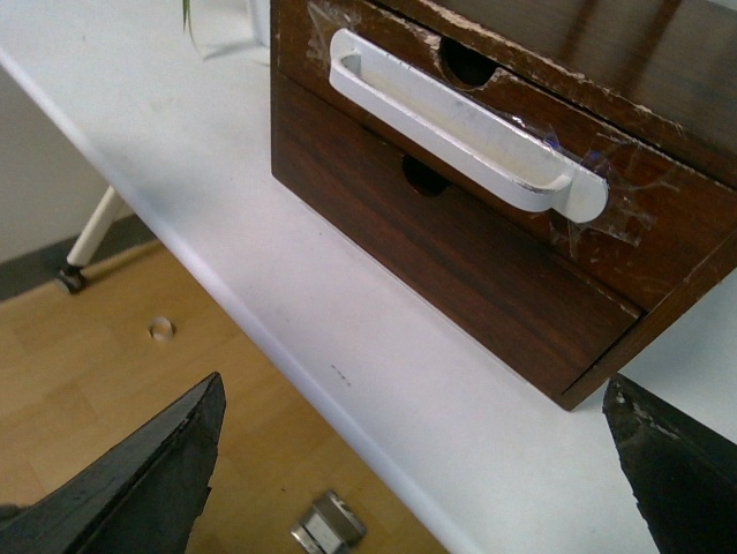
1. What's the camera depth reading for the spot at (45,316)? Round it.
120 cm
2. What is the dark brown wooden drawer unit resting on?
It is resting on a white tabletop.
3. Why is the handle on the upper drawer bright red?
The handle on the upper drawer is white, not red.
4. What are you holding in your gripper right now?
I'm not holding anything; my gripper fingers are apart with nothing gripped between them.
